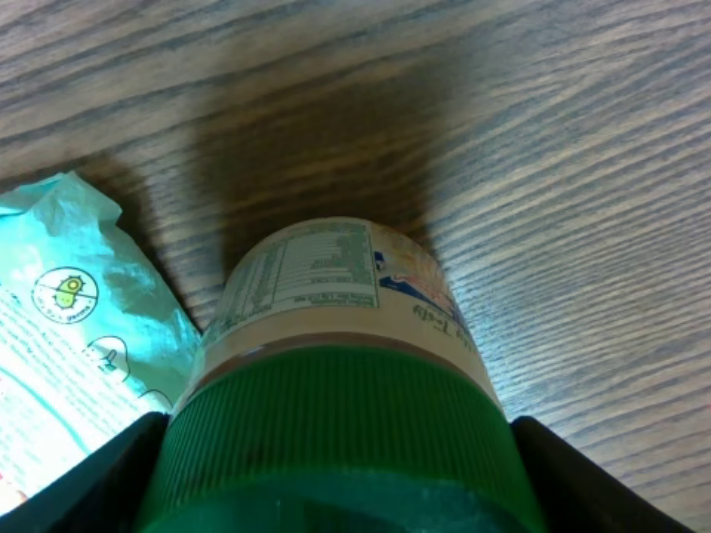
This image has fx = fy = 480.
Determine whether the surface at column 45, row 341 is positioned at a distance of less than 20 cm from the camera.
yes
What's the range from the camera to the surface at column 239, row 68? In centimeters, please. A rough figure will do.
11 cm
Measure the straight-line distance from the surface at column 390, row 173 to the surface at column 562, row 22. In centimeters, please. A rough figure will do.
5 cm
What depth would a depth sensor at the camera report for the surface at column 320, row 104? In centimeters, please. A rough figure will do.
12 cm
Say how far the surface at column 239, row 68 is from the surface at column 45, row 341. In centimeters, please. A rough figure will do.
8 cm
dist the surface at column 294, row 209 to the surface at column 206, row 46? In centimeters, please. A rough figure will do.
4 cm
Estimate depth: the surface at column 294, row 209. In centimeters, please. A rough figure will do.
13 cm
